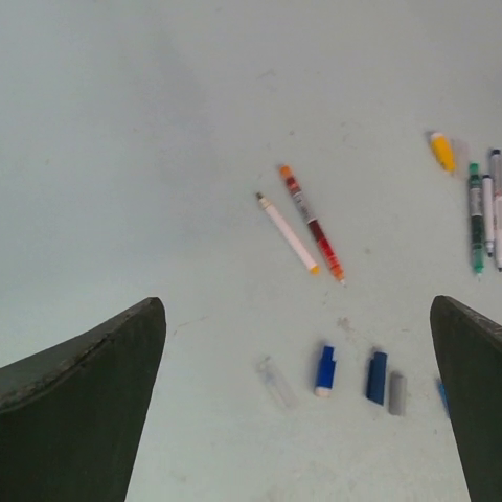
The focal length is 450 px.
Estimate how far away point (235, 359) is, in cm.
35.5
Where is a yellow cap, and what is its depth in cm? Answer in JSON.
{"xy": [440, 152], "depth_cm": 44.8}
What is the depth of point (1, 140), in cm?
37.6
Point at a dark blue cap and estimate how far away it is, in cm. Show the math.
Pixel: (375, 378)
Edge pixels: (374, 401), (378, 350)
Size in pixels = sqrt((378 - 374)^2 + (401 - 350)^2) = 51 px
True size ≈ 4.0 cm
Distance = focal length * true size / size in pixels = 450 * 4.0 / 51 = 35.3 cm
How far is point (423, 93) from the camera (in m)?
0.480
